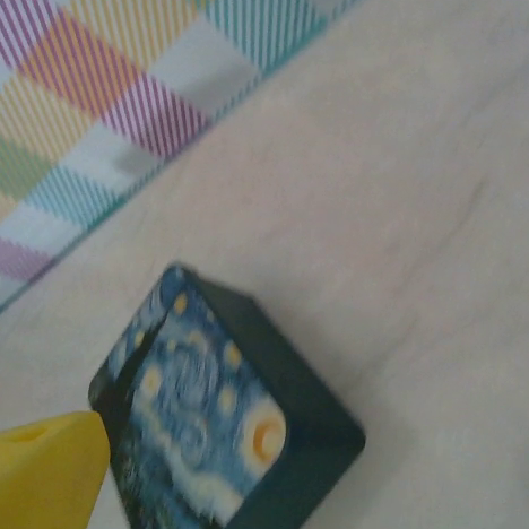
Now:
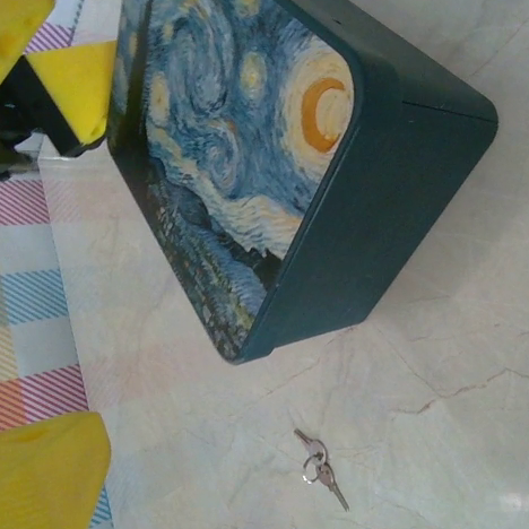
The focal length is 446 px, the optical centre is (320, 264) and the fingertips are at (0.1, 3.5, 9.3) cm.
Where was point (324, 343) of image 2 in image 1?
out of view
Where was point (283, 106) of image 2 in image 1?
[243, 426]
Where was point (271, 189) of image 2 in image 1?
[225, 474]
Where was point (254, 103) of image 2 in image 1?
[225, 417]
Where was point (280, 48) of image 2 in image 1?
[248, 392]
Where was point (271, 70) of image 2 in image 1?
[240, 402]
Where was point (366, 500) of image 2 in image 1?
out of view
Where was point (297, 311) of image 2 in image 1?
out of view
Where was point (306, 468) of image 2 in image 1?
out of view
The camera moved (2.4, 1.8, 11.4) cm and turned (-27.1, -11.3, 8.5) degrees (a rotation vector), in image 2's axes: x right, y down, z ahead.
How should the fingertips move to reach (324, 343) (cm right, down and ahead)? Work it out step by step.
Match in image 1: out of view, so can't triangulate
Estimated depth ≈ 25.0 cm
Right of the camera = (x - centre x) * depth / focal length = (324 - 320) * 25.0 / 446 = 0.2 cm
Down from the camera = (y - centre y) * depth / focal length = (343 - 264) * 25.0 / 446 = 4.4 cm
From the fingertips = (right, down, depth) - fingertips = (0.2, 4.4, 25.0) - (0.1, 3.5, 9.3) = (0.1, 0.9, 15.7) cm
Is that point where the fingertips would close? no
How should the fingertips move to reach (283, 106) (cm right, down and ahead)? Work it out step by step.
Match in image 1: (243, 426)
Lens distortion: small
With the camera's turn undone = (243, 426) rotated by (27.1, 11.3, -8.5) degrees = (343, 210)
Disparity in y = 210 - 106 = 104 px
Pixels from centre = 210 - 264 = -54 px
Depth = (focal length * move down - pixels from centre * move ahead) / disparity = (446 * 1.8 - (-54) * 11.4) / 104 = (802.8 - (-615.6)) / 104 = 1418.4 / 104 = 13.6 cm
Right of the camera = (x - centre x) * depth / focal length = (283 - 320) * 13.6 / 446 = -1.1 cm
Down from the camera = (y - centre y) * depth / focal length = (106 - 264) * 13.6 / 446 = -4.8 cm
From the fingertips = (right, down, depth) - fingertips = (-1.1, -4.8, 13.6) - (0.1, 3.5, 9.3) = (-1.2, -8.3, 4.3) cm
Is that point where the fingertips would close? no
